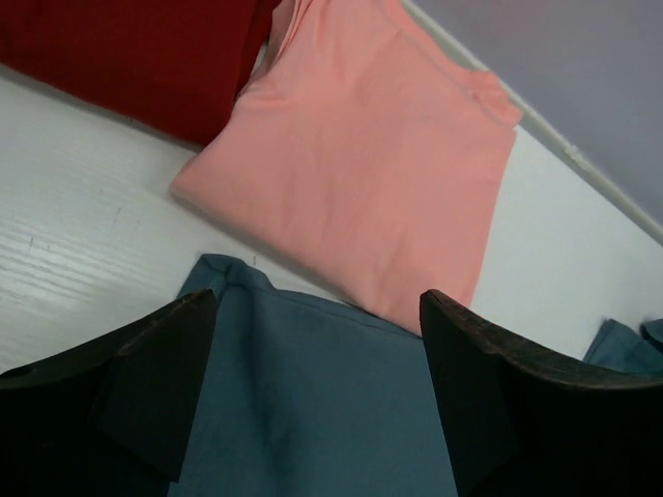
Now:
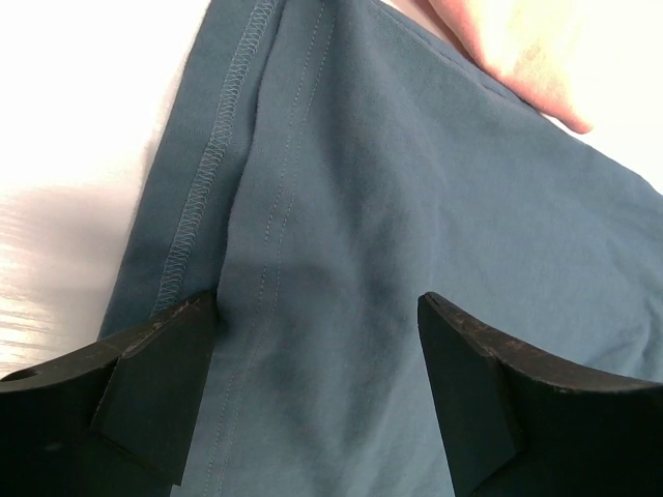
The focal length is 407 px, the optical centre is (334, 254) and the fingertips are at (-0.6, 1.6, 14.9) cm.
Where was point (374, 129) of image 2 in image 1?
[277, 371]
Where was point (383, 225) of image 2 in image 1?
[285, 437]
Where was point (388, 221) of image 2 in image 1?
[289, 433]
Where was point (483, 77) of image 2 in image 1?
[366, 318]
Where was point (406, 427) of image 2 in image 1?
out of view
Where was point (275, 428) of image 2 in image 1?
out of view
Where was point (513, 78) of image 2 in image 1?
[387, 318]
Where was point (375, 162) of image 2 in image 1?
[279, 392]
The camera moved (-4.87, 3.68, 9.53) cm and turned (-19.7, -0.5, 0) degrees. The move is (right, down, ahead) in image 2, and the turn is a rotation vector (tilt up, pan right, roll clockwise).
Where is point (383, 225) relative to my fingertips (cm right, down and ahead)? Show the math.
Same point in image 1: (285, 437)
Lens distortion: small
Without the rotation = (285, 437) rotated by (19.7, 0.5, 0) degrees = (293, 286)
Disparity in x = 293 - 383 = -90 px
Pixels from centre = 293 - 334 = -41 px
Depth = (focal length · move right - pixels from centre · move ahead) / disparity = (407 · (-4.87) - (-41) · 9.53) / (-90) = (-1982.09 - (-390.73)) / (-90) = -1591.36 / (-90) = 17.7 cm
Right of the camera = (x - centre x) · depth / focal length = (383 - 334) · 17.7 / 407 = 2.1 cm
Down from the camera = (y - centre y) · depth / focal length = (225 - 254) · 17.7 / 407 = -1.3 cm
From the fingertips = (right, down, depth) - fingertips = (2.1, -1.3, 17.7) - (-0.6, 1.6, 14.9) = (2.7, -2.9, 2.8) cm
Between the fingers? no
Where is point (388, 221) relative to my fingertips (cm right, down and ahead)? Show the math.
Same point in image 1: (289, 433)
Lens distortion: small
Without the rotation = (289, 433) rotated by (19.7, 0.5, 0) degrees = (296, 283)
Disparity in x = 296 - 388 = -92 px
Pixels from centre = 296 - 334 = -38 px
Depth = (focal length · move right - pixels from centre · move ahead) / disparity = (407 · (-4.87) - (-38) · 9.53) / (-92) = (-1982.09 - (-362.14)) / (-92) = -1619.95 / (-92) = 17.6 cm
Right of the camera = (x - centre x) · depth / focal length = (388 - 334) · 17.6 / 407 = 2.3 cm
Down from the camera = (y - centre y) · depth / focal length = (221 - 254) · 17.6 / 407 = -1.4 cm
From the fingertips = (right, down, depth) - fingertips = (2.3, -1.4, 17.6) - (-0.6, 1.6, 14.9) = (2.9, -3.0, 2.7) cm
Between the fingers? no
